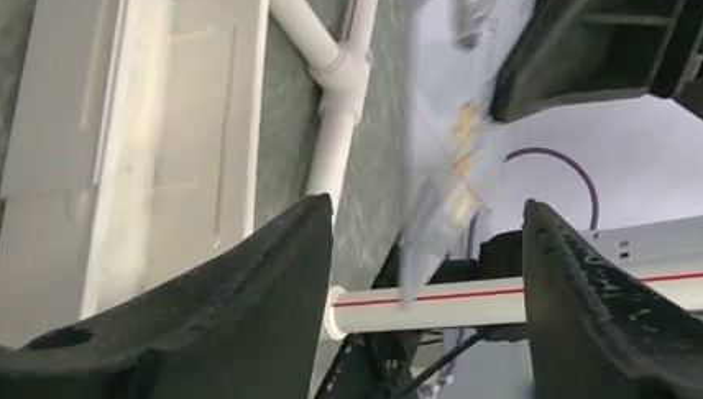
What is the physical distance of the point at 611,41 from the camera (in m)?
0.203

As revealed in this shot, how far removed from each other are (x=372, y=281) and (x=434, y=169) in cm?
45.6

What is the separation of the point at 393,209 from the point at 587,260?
22.35 inches

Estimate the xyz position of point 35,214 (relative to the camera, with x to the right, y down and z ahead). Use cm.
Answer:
(-12.4, 0.5, 30.3)

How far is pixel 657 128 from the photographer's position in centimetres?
79.8

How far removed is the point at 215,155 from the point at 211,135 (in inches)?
0.46

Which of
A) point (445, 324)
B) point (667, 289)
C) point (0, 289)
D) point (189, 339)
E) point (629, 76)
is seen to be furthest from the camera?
point (445, 324)

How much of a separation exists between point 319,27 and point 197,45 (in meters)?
0.139

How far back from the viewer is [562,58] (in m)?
0.174

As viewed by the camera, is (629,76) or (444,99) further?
(629,76)

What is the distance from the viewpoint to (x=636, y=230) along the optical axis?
541mm

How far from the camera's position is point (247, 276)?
10.4 centimetres

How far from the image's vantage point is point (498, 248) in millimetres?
609

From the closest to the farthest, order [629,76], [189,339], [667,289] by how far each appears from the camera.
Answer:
1. [189,339]
2. [629,76]
3. [667,289]

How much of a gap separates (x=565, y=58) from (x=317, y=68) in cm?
37.7

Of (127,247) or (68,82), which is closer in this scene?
(68,82)

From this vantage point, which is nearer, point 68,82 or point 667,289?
point 68,82

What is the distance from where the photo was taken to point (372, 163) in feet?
2.105

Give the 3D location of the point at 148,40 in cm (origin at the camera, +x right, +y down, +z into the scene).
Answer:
(-10.9, -8.7, 39.7)

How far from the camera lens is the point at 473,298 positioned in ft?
1.423

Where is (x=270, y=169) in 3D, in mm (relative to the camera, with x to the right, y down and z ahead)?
(-53, -21, 497)

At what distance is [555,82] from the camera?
0.178 m

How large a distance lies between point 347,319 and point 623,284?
36.9 cm
